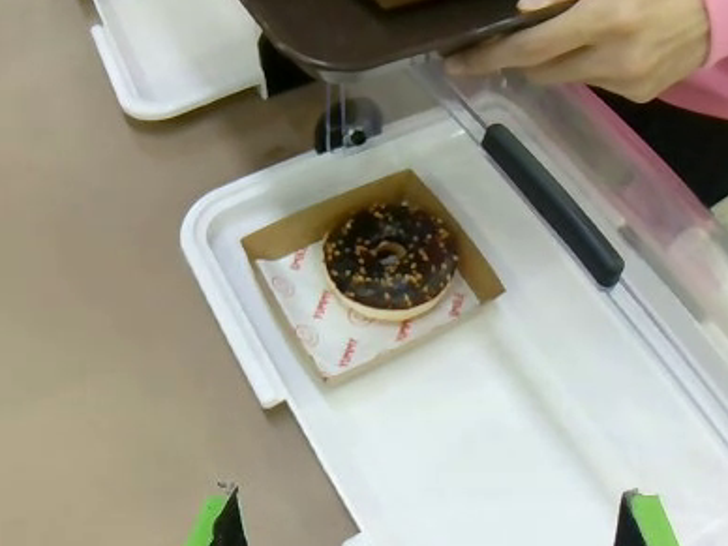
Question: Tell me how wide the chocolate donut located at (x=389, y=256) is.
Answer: roughly 9.3cm

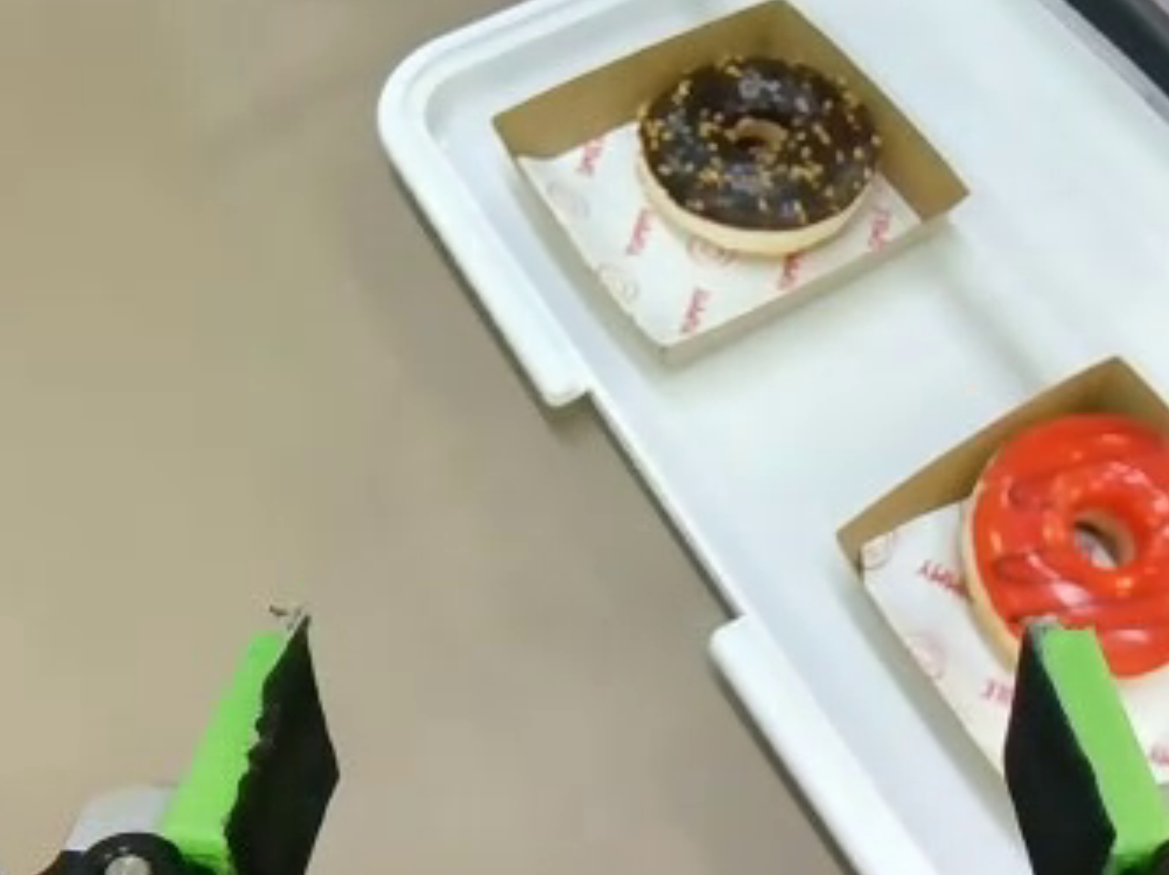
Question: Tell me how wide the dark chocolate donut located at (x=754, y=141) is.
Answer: roughly 9.2cm

